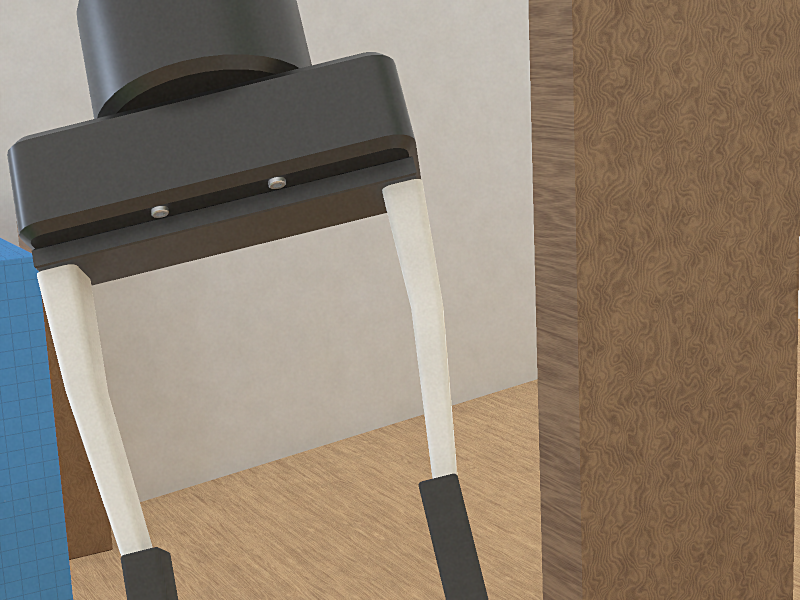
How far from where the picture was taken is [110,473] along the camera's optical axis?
0.341 m

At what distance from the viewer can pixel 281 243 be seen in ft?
12.496

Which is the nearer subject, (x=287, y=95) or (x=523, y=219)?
(x=287, y=95)

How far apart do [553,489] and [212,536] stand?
4.486ft

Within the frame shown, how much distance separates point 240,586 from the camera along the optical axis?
298.4 centimetres

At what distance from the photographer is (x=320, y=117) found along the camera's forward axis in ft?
1.154

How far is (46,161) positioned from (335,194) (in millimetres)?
82

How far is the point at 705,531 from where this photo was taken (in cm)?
229.8

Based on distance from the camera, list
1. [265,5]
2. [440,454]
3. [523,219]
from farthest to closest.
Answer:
1. [523,219]
2. [265,5]
3. [440,454]

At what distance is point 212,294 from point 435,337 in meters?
3.363

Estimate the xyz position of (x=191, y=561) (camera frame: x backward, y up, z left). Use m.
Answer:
(-3.144, -0.658, 0.524)

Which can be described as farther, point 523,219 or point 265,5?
point 523,219

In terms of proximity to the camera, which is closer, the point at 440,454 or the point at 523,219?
the point at 440,454

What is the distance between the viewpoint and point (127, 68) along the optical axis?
0.353 meters

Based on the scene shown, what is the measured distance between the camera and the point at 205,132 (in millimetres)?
353

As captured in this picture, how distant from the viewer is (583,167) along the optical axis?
2.034 m

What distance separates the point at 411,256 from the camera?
1.158 feet

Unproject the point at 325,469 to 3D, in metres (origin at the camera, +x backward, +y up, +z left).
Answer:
(-3.786, -0.513, 0.226)

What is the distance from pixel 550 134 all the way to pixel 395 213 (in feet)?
5.740

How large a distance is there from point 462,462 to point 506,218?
3.448 ft

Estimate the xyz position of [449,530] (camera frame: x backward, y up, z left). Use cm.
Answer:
(-32.9, -6.1, -1.3)

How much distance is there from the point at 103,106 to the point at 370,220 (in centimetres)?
368.2

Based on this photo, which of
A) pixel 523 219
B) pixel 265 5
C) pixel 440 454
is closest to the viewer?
pixel 440 454
